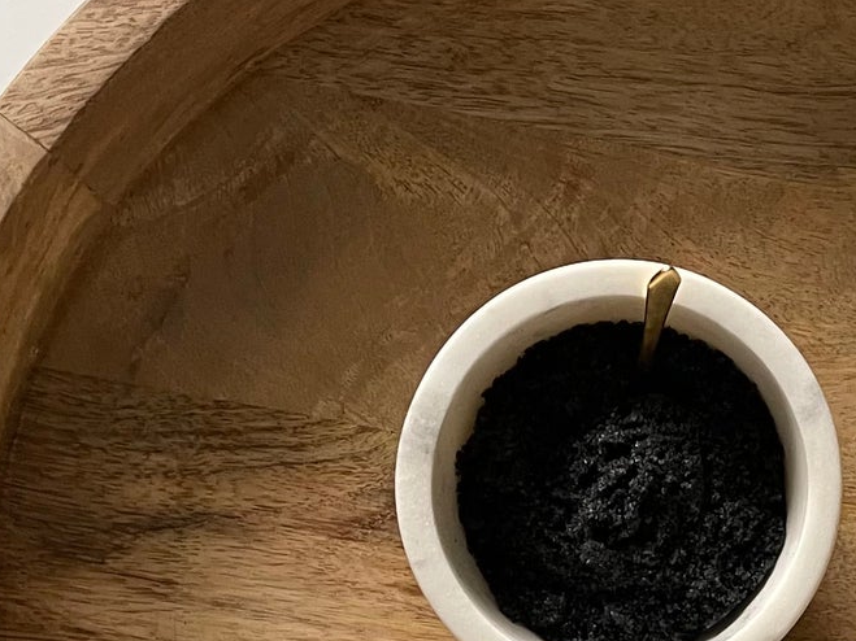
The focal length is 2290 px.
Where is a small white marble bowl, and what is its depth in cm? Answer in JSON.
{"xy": [456, 423], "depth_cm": 53.7}
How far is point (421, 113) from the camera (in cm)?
57.2
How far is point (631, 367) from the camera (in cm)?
54.4
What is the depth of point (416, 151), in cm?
57.2
